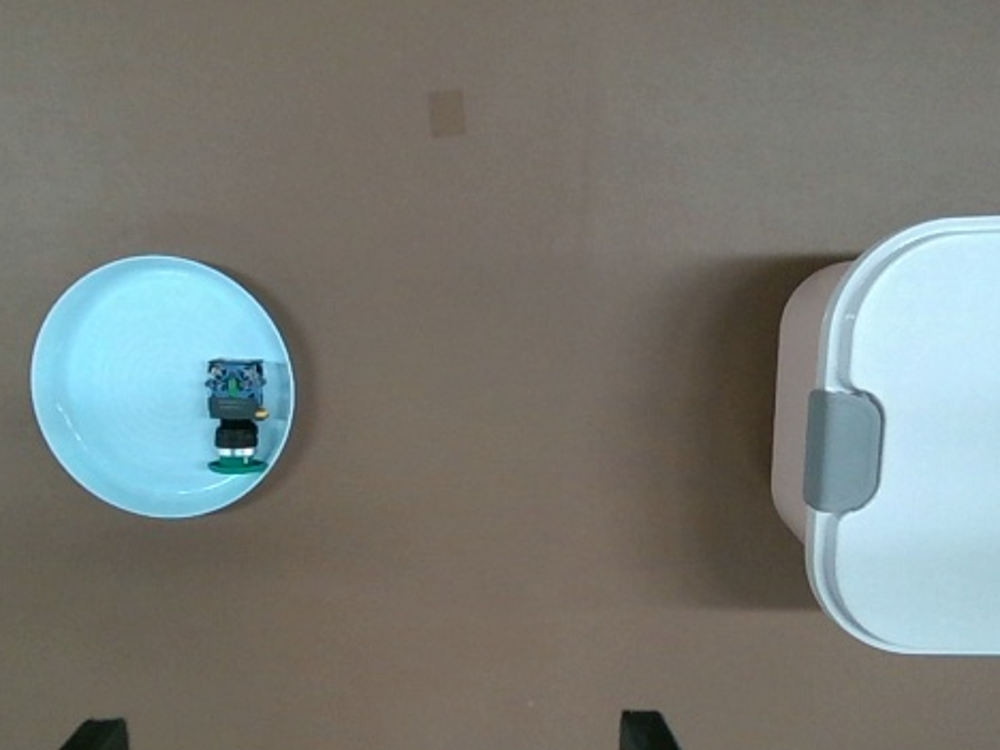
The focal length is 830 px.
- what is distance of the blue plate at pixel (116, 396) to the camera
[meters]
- Approximately 0.595 m.
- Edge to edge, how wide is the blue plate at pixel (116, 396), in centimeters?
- Approximately 18.7 cm.
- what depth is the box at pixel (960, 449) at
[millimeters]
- Approximately 431 mm.
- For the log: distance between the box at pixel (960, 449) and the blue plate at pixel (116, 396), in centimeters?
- Approximately 53.1 cm.
